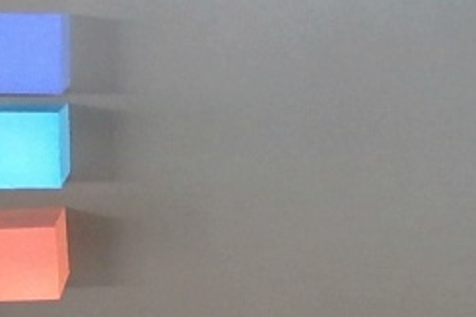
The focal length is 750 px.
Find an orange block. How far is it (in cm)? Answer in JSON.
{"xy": [22, 242], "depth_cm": 59.1}
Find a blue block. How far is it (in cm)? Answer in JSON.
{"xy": [26, 137], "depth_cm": 58.9}
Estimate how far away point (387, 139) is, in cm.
64.0
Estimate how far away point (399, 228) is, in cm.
65.5
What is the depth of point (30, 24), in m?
0.559
